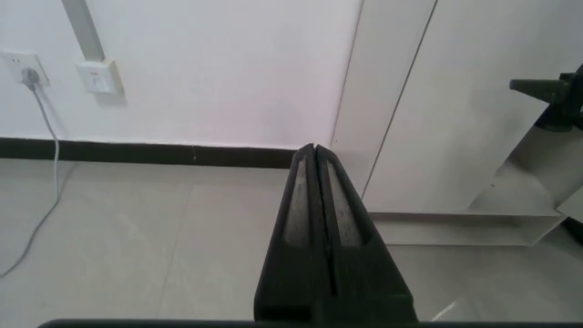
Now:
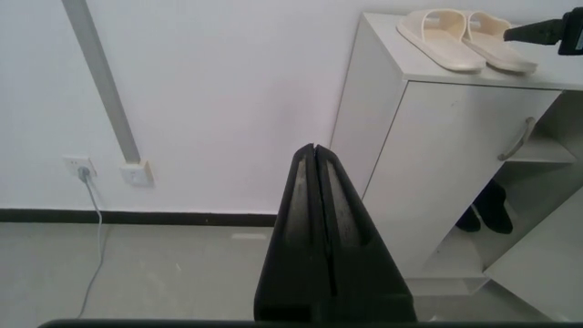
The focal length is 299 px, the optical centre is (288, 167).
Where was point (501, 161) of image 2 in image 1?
out of view
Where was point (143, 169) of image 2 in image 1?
[108, 70]
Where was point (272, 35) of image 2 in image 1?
out of view
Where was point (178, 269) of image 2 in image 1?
[155, 212]
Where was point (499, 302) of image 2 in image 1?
[570, 258]
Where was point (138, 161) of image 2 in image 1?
[102, 59]
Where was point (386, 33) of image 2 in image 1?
out of view
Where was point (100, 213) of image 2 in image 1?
[59, 145]
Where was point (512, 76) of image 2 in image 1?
out of view
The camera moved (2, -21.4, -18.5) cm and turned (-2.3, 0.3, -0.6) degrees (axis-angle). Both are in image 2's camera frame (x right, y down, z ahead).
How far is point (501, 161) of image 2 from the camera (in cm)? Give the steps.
In image 1: out of view, so can't triangulate
Depth ~ 46.3 cm
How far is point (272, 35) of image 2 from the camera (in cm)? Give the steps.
In image 1: out of view, so can't triangulate
Depth ~ 55.2 cm
